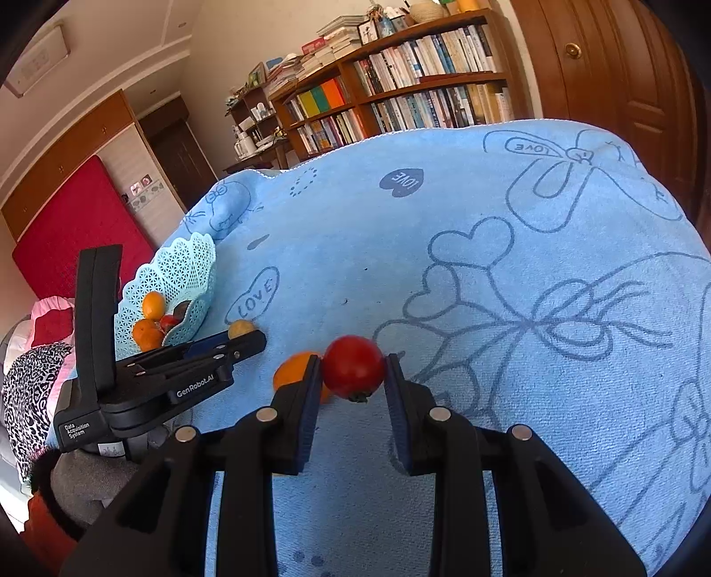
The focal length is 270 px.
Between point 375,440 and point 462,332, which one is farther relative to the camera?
point 462,332

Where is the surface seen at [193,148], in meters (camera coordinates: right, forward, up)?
(-3.157, 4.184, 2.850)

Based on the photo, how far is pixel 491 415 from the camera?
4.75 inches

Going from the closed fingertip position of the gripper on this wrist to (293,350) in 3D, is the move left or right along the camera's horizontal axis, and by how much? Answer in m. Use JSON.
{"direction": "left", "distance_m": 0.048}

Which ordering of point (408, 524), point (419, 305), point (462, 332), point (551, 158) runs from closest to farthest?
1. point (408, 524)
2. point (462, 332)
3. point (419, 305)
4. point (551, 158)

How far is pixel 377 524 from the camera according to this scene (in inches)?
3.96

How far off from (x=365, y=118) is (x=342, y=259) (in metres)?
1.345

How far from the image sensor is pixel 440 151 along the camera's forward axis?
359 millimetres

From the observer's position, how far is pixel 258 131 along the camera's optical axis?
2.171m

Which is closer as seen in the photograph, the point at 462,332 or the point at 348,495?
the point at 348,495

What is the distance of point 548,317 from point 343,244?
8.08 inches

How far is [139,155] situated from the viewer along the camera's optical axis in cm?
239.2

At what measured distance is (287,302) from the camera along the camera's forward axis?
0.254 metres

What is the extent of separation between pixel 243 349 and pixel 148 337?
0.582 ft

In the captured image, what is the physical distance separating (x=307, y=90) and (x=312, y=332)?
188.3 cm

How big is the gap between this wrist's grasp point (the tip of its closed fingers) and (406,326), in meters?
0.067

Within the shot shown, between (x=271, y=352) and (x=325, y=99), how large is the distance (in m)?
1.740

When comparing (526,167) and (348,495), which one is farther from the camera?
(526,167)

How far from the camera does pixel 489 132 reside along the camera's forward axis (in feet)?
1.069

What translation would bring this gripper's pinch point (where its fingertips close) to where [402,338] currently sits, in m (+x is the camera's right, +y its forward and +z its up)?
(0.032, 0.049, 0.006)

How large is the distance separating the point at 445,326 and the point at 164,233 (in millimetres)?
3840

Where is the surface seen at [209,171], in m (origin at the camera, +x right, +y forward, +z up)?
(-2.909, 4.597, 2.460)

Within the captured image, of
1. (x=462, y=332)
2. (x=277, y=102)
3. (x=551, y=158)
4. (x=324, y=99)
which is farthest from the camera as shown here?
(x=277, y=102)

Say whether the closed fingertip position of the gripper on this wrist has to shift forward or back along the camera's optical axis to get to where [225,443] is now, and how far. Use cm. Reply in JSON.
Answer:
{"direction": "back", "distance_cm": 6.3}

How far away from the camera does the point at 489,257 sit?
192 millimetres

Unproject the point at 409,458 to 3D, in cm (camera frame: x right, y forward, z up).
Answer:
(1.5, 6.3, -4.5)

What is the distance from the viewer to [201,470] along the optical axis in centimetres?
5.5
